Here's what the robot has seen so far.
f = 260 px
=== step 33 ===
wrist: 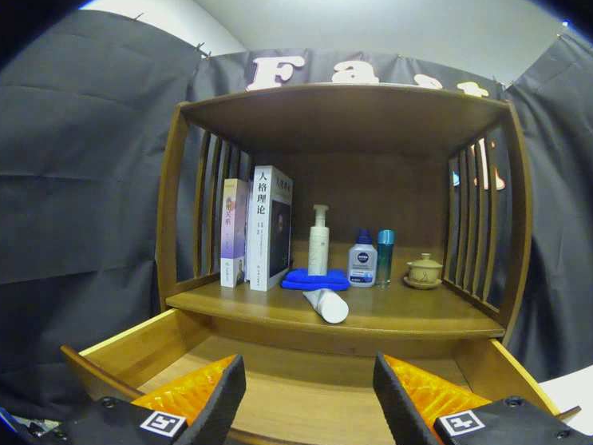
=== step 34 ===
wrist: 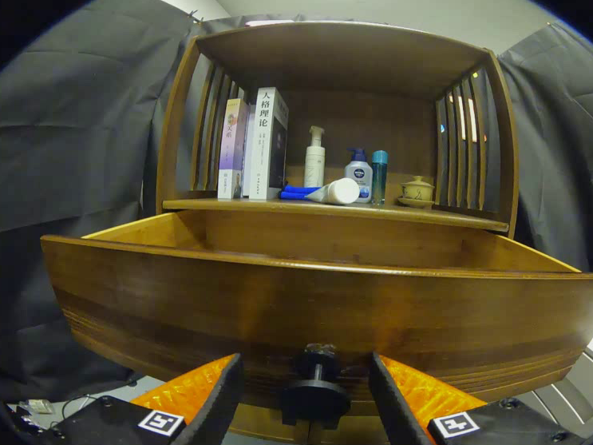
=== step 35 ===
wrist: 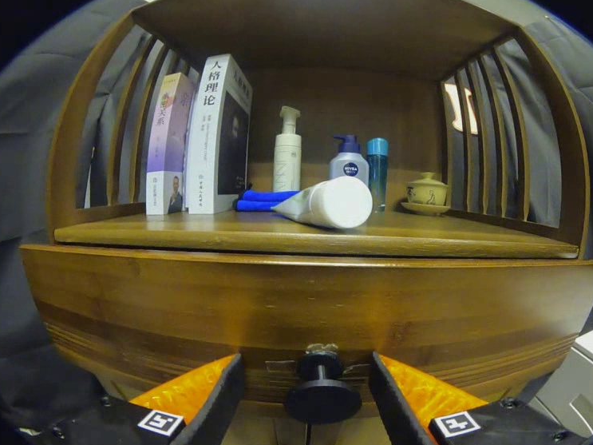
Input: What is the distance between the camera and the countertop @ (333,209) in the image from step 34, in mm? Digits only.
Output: 331
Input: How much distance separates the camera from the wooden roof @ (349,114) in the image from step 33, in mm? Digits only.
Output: 441
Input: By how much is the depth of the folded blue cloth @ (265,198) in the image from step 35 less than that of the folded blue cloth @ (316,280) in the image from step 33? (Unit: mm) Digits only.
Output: 159
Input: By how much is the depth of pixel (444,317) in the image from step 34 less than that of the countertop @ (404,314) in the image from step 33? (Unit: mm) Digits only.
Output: 221
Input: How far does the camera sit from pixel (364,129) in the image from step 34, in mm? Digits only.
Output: 653
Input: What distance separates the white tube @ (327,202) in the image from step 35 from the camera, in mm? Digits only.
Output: 163
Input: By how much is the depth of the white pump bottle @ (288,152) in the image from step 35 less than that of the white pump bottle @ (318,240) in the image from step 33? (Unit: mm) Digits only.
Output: 165
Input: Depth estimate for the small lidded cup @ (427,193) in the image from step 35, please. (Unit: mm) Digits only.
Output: 389
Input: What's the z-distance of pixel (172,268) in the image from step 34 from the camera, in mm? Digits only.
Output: 145
